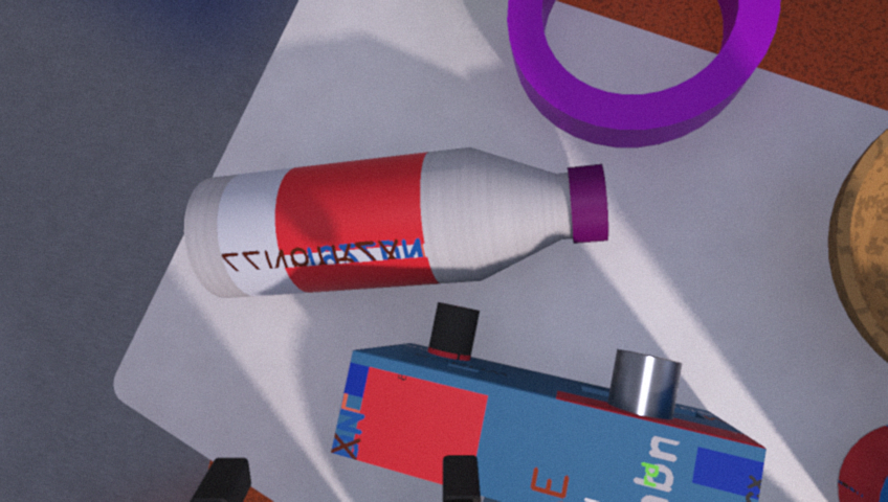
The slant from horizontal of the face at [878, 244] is 0°.
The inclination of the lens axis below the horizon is 76°.
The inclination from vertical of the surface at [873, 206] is 49°.
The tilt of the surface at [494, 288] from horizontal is 0°.
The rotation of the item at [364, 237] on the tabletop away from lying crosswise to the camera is 3°.
